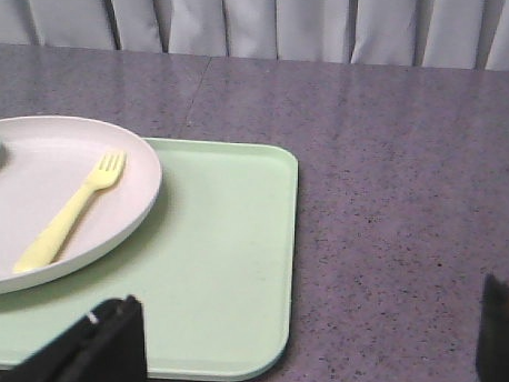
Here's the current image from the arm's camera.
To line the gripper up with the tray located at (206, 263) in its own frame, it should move 73 mm left and 127 mm down.
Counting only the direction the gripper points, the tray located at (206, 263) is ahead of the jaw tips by 260 mm.
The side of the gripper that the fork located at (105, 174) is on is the left.
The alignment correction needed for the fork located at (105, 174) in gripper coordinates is 176 mm left and 92 mm down.
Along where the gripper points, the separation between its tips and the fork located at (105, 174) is 358 mm.
